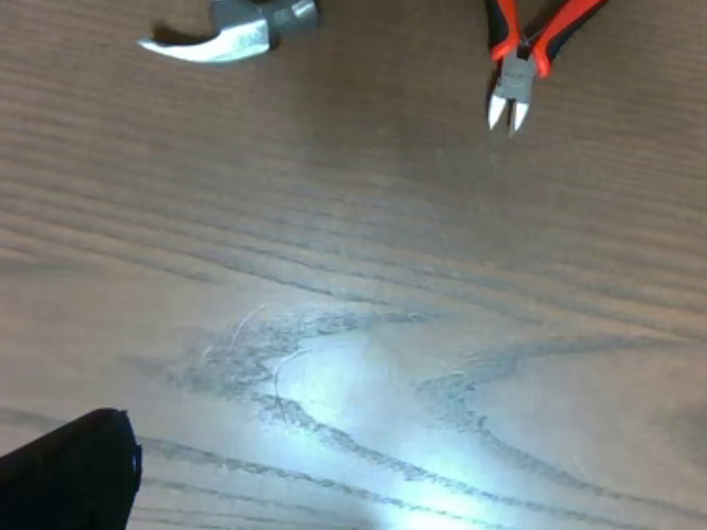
Going by the hand-eye camera, the hand must shift toward the pliers up.
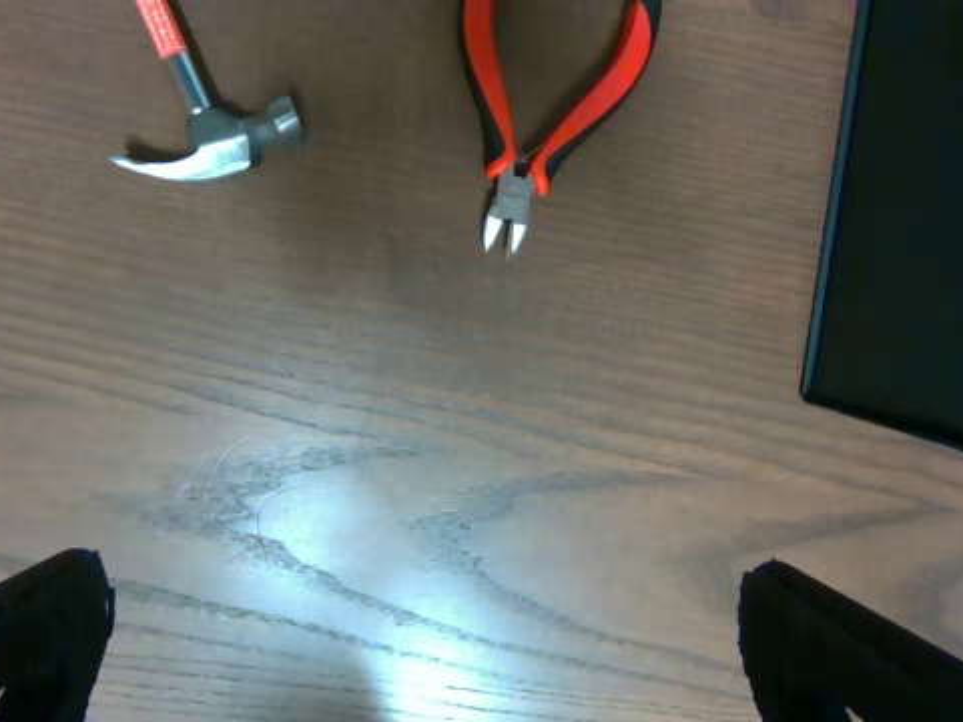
Going by the hand-eye camera, the hand must shift toward the pliers up.
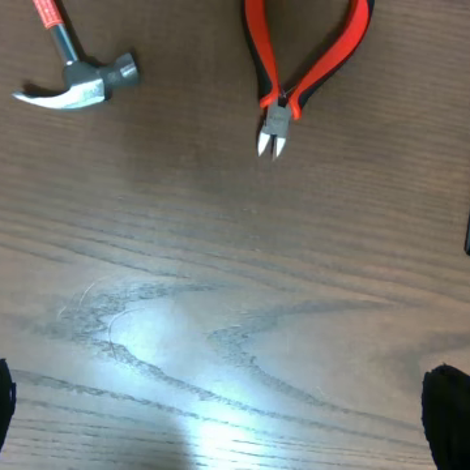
Going by the hand-eye camera, the hand must shift toward the pliers up.
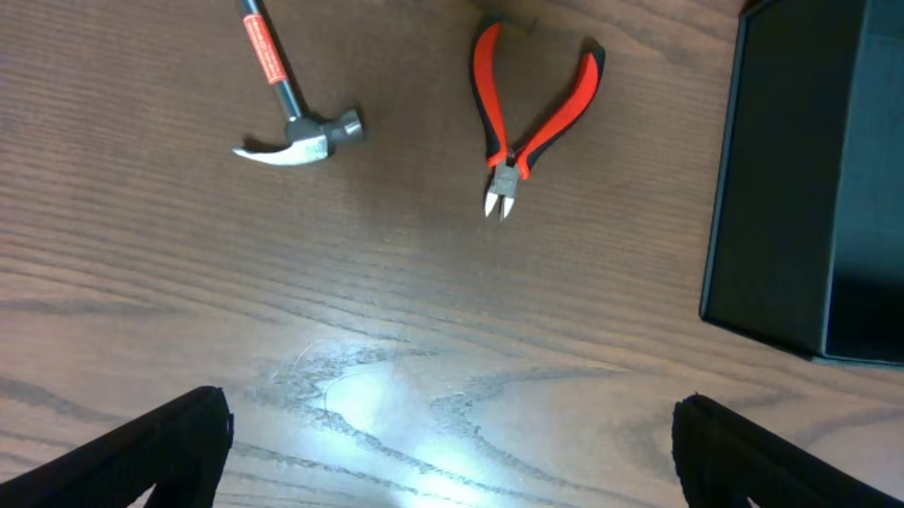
Going by the hand-eye camera, the hand must shift toward the small hammer up.
